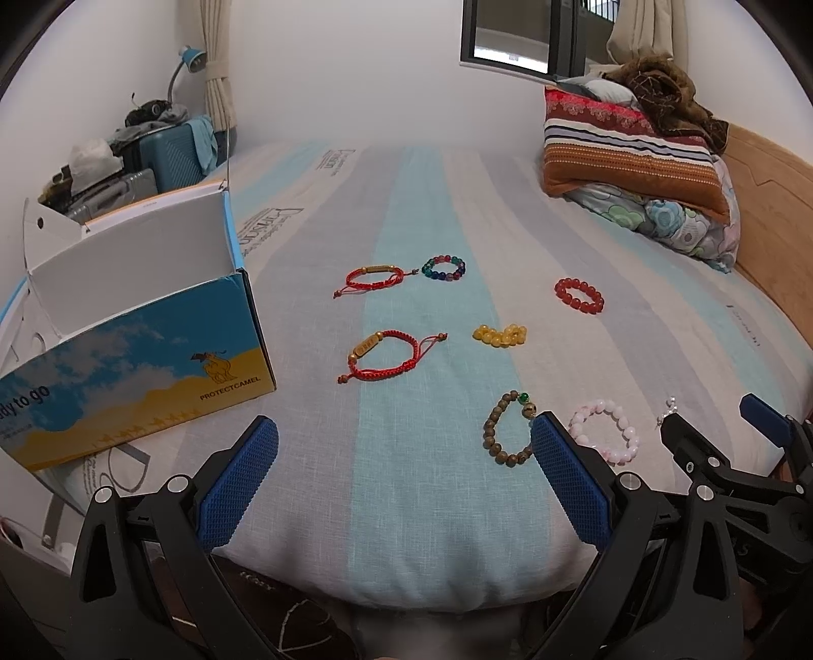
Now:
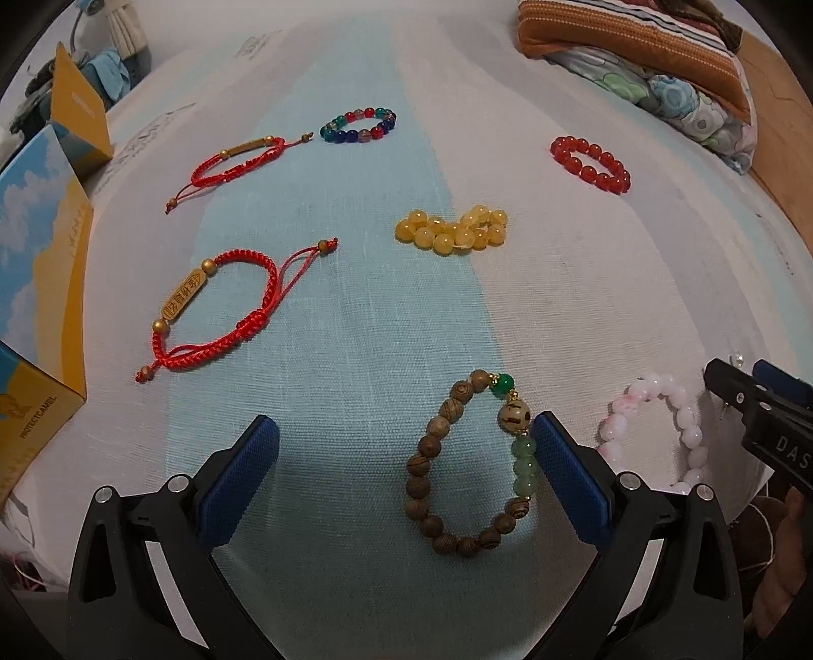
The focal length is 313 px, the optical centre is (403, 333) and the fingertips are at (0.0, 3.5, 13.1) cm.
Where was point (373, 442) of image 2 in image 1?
[469, 416]
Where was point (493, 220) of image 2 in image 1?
[519, 331]
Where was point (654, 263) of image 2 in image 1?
[610, 351]
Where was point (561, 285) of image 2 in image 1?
[552, 362]
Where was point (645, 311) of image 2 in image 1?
[600, 374]
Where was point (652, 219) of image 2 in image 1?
[615, 327]
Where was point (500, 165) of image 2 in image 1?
[524, 300]
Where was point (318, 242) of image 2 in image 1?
[438, 334]
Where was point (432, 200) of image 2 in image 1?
[489, 320]
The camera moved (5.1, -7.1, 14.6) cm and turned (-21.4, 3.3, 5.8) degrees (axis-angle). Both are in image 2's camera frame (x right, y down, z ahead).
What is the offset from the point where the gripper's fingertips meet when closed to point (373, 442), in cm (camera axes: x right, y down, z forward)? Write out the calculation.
In image 1: (469, 416)
Lens distortion: small
Corrected for the turn = (469, 416) rotated by (21.4, -3.3, -5.8) degrees = (451, 291)
Shift in y = 291 - 442 = -151 px
Pixels from centre = 291 - 333 = -42 px
Depth = (focal length · move down - pixels from centre · move ahead) / shift = (313 · (-7.1) - (-42) · 14.6) / (-151) = (-2222.3 - (-613.2)) / (-151) = -1609.1 / (-151) = 10.7 cm
Right of the camera ≈ -1.1 cm
Down from the camera ≈ 3.9 cm
From the fingertips = (right, down, depth) - fingertips = (-1.1, 3.9, 10.7) - (0.0, 3.5, 13.1) = (-1.1, 0.4, -2.4) cm
Between the fingers? yes
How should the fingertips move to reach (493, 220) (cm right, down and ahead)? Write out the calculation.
In image 1: (519, 331)
Lens distortion: too large to triangulate
Depth ≈ 15.3 cm
Right of the camera ≈ 4.7 cm
Down from the camera ≈ -6.0 cm
From the fingertips = (right, down, depth) - fingertips = (4.7, -6.0, 15.3) - (0.0, 3.5, 13.1) = (4.7, -9.5, 2.2) cm
Between the fingers? no
